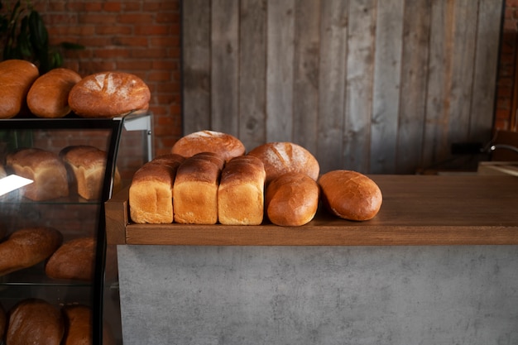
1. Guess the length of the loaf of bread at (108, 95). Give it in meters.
Roughly 0.230 m.
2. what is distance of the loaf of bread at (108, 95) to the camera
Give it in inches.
I'd estimate 78.1 in.
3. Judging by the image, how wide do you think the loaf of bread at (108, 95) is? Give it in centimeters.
Best guess: 13.0 cm.
